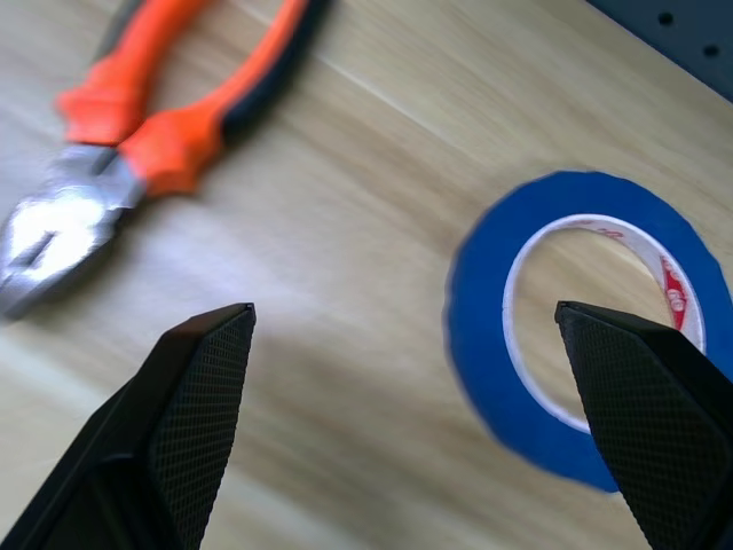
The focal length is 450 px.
Give a pixel on the pliers, and its distance along the optical axis in centimetres.
=> x=136, y=127, 13.0 cm
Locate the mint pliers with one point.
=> I'd need a view that shows the mint pliers, and this one doesn't.
Distance of pixel x=102, y=301 from the lens?
=> Approximately 12.5 cm.
How far away from the viewer does pixel x=293, y=301 sit?
=> Its depth is about 14.1 cm.
